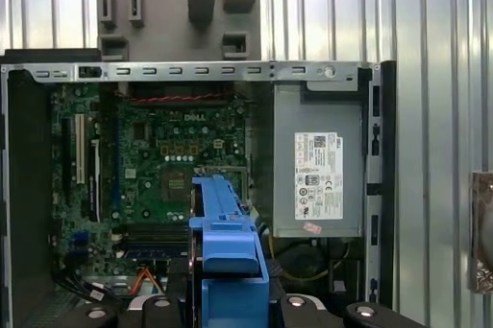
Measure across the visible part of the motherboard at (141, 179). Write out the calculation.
Real span ≈ 24.4 cm
Edges: (53, 179), (249, 179)
Apparent span = 249 - 53 = 196 px
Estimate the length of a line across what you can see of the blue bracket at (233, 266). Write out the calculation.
Real span ≈ 2.1 cm
Edges: (203, 269), (264, 263)
Apparent span = √((264 - 203)² + (269 - 263)²) = 61 px
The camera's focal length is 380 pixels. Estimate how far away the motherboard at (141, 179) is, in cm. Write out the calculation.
Distance = focal length · real span / apparent span = 380 · 24.4 / 196 = 47.3 cm
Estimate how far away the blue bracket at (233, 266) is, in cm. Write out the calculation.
Distance = focal length · real span / apparent span = 380 · 2.1 / 61 = 13.1 cm
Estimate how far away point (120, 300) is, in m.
0.432
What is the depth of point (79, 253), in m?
0.475
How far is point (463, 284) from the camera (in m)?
0.503
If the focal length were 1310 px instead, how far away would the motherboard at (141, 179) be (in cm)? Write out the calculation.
Distance = focal length · real span / apparent span = 1310 · 24.4 / 196 = 163.1 cm
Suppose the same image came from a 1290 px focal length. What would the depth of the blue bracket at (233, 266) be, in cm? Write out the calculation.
Distance = focal length · real span / apparent span = 1290 · 2.1 / 61 = 44.4 cm
